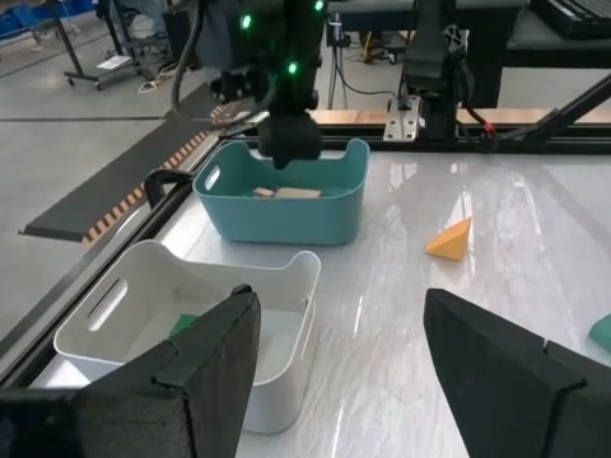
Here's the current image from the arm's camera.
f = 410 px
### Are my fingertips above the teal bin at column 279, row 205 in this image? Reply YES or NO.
NO

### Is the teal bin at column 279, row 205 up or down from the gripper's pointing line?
down

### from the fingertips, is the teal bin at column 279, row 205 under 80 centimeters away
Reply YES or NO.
YES

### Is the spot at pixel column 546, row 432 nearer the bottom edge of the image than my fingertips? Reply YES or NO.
YES

